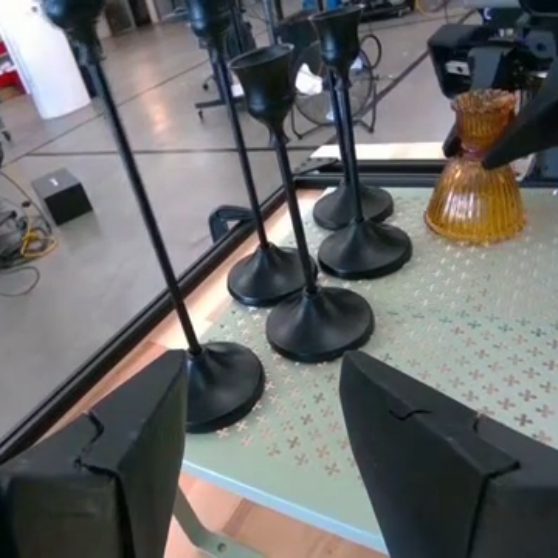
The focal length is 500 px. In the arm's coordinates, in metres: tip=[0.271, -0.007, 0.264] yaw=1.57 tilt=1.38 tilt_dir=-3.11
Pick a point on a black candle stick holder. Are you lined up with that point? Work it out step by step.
Black candle stick holder: pixel (365, 253)
Spot straight below the gripper: below the picture
Offset right in the picture ≈ 0.075 m
Offset up in the picture ≈ 0.231 m
Picture right, in the arm's axes = (cos(yaw), sin(yaw)) = (cos(1.57), sin(1.57)) = (0.001, 1.000)
Picture up, in the arm's axes = (-sin(yaw), cos(yaw)) = (-1.000, 0.001)
Move = offset right · picture right + offset up · picture up = 0.075 · (0.001, 1.000) + 0.231 · (-1.000, 0.001) = (-0.231, 0.075) m
New position = tip + move = (0.271, -0.007) + (-0.231, 0.075) = (0.040, 0.068) m
Length of the move = √((-0.231)² + 0.075²) = 0.243 m
Lined up (within 0.02 m)? 0.243 ≥ 0.02, so no
